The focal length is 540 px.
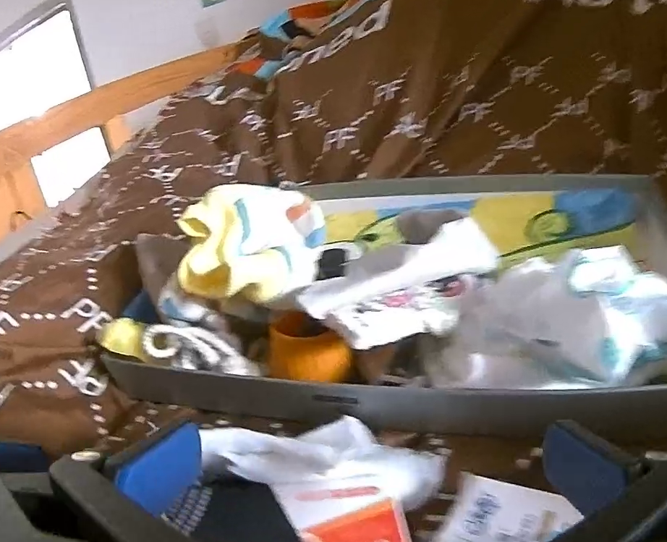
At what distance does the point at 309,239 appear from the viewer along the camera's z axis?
0.333 metres

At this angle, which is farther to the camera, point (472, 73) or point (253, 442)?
point (472, 73)

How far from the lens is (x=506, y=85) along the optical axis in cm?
52.6

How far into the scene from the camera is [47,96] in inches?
61.89

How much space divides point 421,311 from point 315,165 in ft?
1.096

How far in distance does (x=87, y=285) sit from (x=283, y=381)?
7.97 inches

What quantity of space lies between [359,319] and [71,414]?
0.204 m

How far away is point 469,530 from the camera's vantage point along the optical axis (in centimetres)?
18.4

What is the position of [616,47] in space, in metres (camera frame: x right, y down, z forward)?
(0.302, -0.248, 0.489)

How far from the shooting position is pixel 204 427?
29.2cm

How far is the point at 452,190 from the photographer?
447 millimetres

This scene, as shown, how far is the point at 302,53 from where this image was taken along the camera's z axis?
2.460 feet

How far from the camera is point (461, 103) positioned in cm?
52.4

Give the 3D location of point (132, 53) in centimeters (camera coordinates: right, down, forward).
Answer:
(-57.2, -61.2, 135.4)

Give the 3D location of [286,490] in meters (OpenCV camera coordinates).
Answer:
(-0.020, 0.088, 0.203)

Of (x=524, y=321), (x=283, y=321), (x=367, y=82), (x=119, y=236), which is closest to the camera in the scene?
(x=524, y=321)

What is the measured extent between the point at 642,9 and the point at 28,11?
1.752 meters

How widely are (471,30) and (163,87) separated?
52.9 cm

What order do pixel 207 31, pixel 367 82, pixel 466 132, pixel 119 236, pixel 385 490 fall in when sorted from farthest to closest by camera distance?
pixel 207 31
pixel 367 82
pixel 466 132
pixel 119 236
pixel 385 490

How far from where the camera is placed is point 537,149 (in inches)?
18.43

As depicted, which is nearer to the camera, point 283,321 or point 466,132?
point 283,321

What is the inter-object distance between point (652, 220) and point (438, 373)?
0.220 m

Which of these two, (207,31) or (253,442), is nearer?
(253,442)
